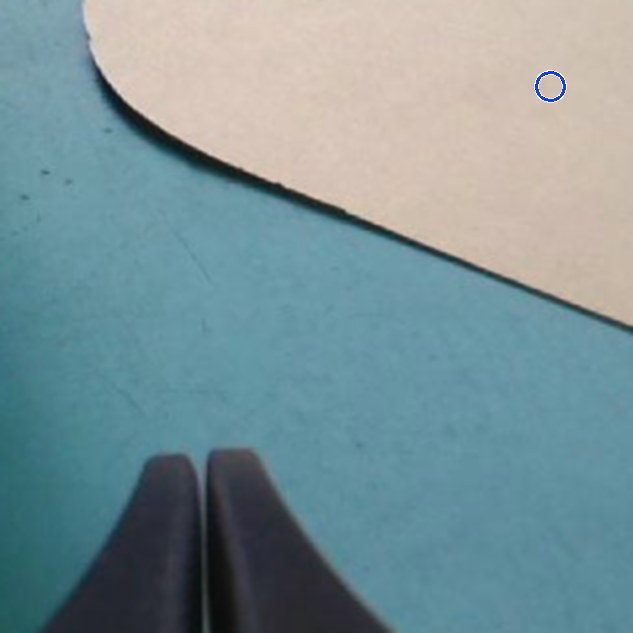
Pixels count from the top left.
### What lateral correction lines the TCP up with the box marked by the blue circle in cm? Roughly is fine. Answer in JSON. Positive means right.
{"right_cm": 13}

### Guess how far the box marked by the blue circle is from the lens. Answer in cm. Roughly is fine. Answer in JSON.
{"estimate_cm": 34}

